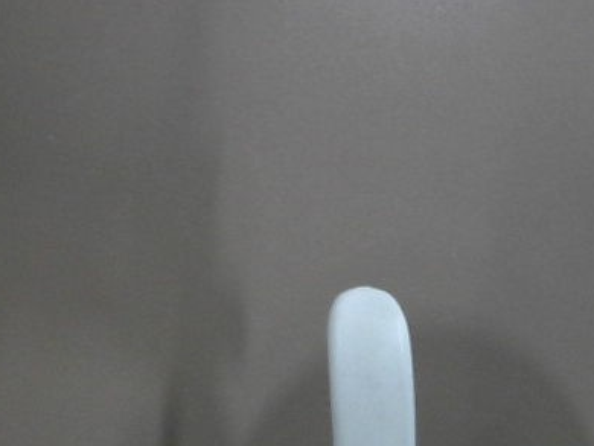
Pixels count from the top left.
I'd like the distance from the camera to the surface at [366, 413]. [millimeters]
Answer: 129 millimetres.
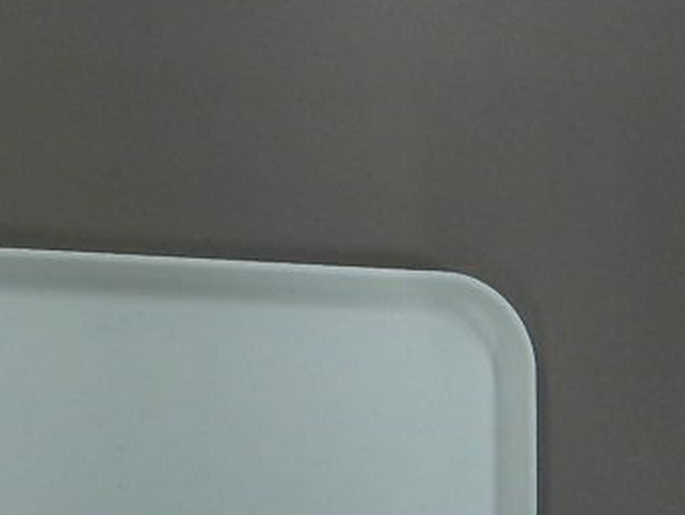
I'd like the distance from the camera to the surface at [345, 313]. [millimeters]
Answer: 324 millimetres.
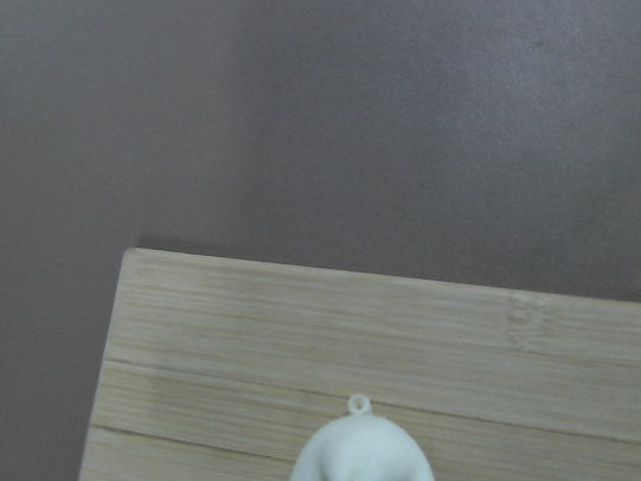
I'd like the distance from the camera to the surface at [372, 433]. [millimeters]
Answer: 165 millimetres.
